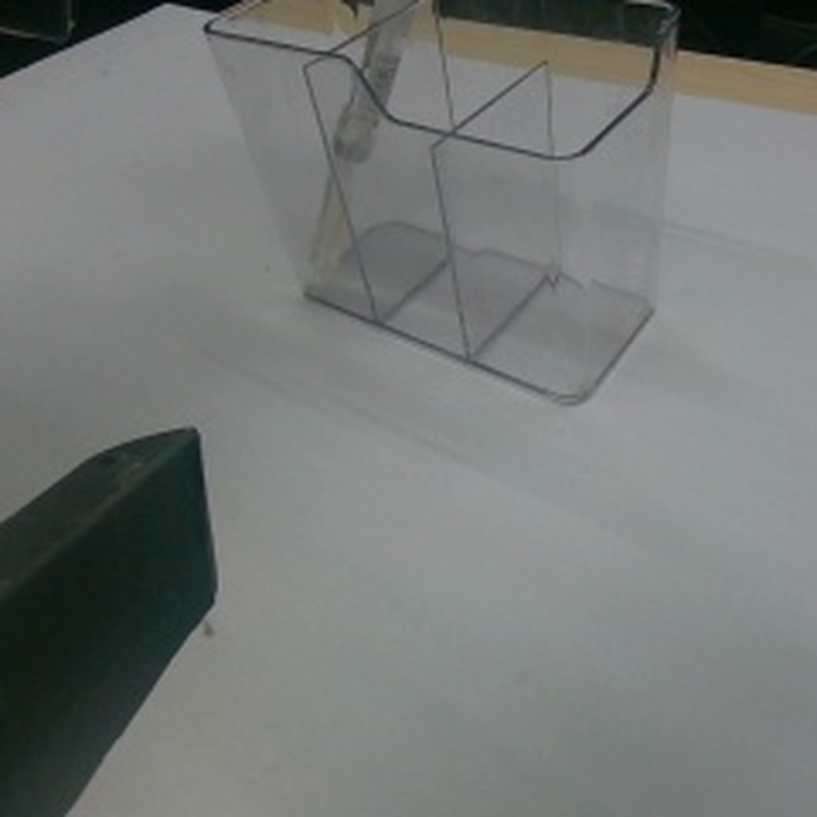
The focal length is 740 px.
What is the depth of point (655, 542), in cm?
20.0
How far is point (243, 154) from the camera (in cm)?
38.0
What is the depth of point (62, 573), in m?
0.062
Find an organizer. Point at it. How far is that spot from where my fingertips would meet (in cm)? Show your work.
Where the fingertips would meet: pixel (554, 450), depth: about 11.2 cm
Organizer: pixel (457, 97), depth: about 24.7 cm
Forward = object depth - fingertip depth = 24.7 - 11.2 = 13.5 cm
Right of the fingertips: about -2.1 cm
Down from the fingertips: about -11.0 cm
Straight-line distance = sqrt(forward^2 + right^2 + down^2) = sqrt(13.5^2 + (-2.1)^2 + (-11.0)^2) = 17.5 cm
